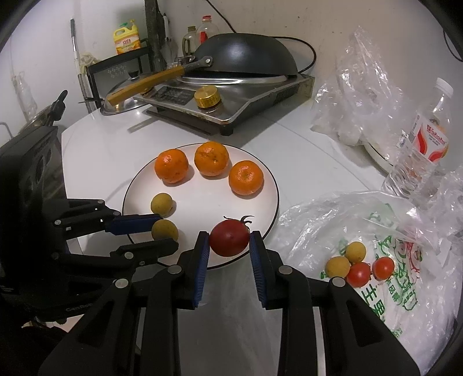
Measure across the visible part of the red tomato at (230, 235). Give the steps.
Real span ≈ 2.6 cm
Opposite edges: (228, 218), (233, 255)
Apparent span = √((233 − 228)² + (255 − 218)²) = 37 px
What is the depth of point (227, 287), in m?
0.15
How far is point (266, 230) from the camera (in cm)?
15.9
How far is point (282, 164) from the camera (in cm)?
26.7
